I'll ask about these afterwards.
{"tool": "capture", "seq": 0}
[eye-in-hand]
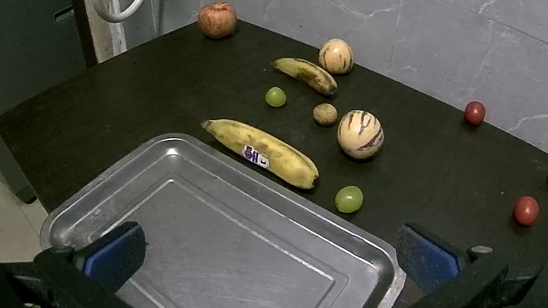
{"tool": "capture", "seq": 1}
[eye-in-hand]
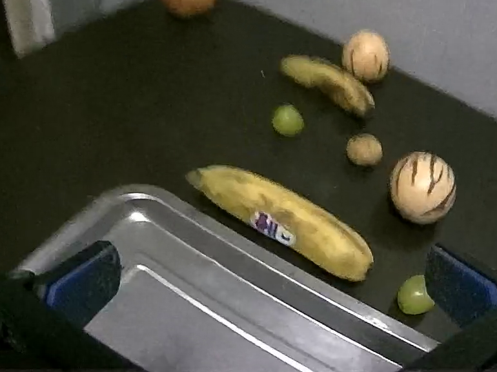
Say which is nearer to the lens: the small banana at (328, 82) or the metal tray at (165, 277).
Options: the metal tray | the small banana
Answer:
the metal tray
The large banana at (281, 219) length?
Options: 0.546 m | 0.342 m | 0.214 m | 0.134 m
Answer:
0.134 m
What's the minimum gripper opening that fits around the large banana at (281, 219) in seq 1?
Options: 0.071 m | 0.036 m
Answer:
0.036 m
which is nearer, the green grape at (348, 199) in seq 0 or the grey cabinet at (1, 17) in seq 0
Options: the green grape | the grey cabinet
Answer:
the green grape
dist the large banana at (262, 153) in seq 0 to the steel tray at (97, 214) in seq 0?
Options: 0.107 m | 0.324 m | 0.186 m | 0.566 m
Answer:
0.186 m
